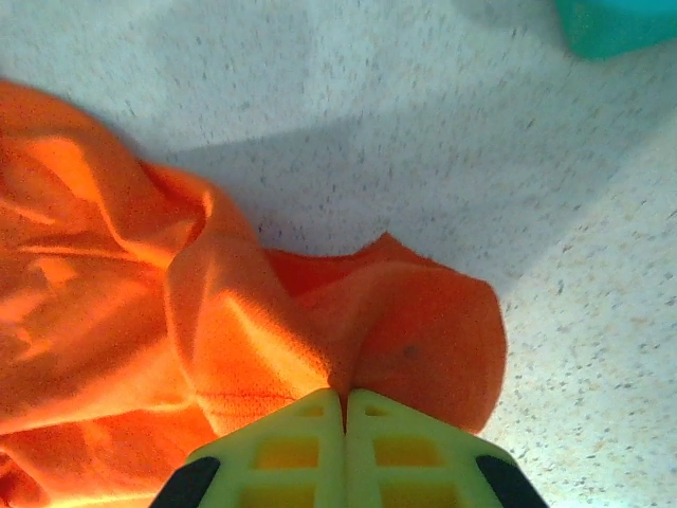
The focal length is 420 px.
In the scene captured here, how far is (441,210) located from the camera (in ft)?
0.891

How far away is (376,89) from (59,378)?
28.9 cm

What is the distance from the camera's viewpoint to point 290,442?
2.80 inches

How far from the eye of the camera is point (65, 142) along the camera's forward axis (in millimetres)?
309

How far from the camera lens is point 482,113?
0.273 meters

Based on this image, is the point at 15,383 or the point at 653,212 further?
the point at 15,383

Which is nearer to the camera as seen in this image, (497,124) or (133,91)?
(497,124)

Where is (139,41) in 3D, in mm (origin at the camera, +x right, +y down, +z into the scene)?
(-170, -183, 346)

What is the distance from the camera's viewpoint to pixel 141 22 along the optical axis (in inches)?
13.70

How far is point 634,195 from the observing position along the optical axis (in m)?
0.246

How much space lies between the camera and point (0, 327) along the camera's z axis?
0.306 m

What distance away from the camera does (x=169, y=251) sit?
26.2cm

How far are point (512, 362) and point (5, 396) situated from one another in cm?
32.7

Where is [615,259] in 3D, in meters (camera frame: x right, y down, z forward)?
(0.164, 0.001, 0.244)

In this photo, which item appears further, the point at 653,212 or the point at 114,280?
the point at 114,280

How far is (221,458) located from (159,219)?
0.819ft

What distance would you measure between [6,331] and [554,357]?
38.0 centimetres

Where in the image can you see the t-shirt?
[423,328]
